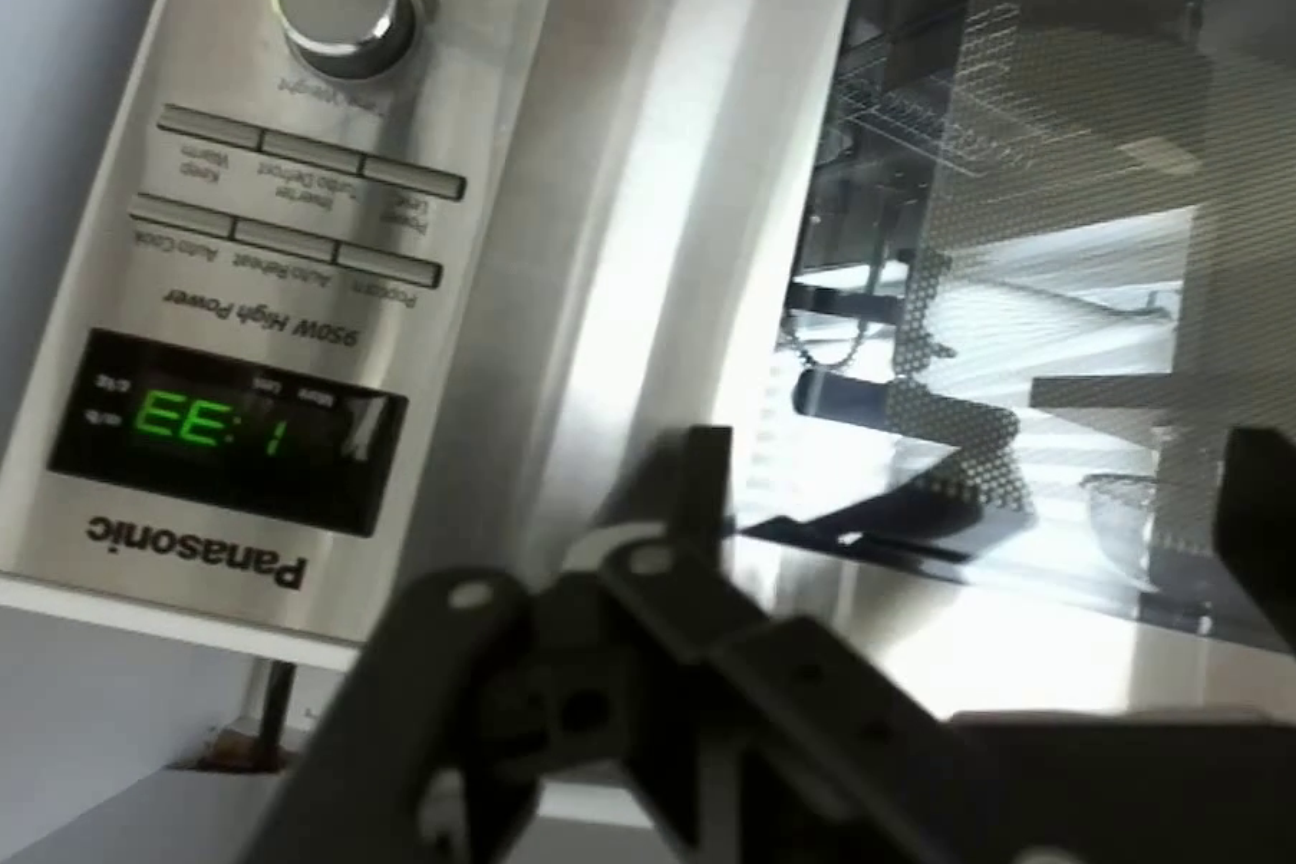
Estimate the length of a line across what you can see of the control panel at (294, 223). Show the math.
Actual size ≈ 8.3 cm
Edge pixels: (97, 171), (473, 271)
Size in the image = √((473 − 97)² + (271 − 171)²) = 389 px
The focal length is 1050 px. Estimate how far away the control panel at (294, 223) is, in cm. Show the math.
Distance from the camera = focal length × actual size / size in the image = 1050 × 8.3 / 389 = 22.4 cm
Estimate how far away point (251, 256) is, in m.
0.231
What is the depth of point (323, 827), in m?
0.081
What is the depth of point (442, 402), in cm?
23.3
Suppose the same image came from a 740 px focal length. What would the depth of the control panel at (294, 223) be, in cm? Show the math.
Distance from the camera = focal length × actual size / size in the image = 740 × 8.3 / 389 = 15.8 cm
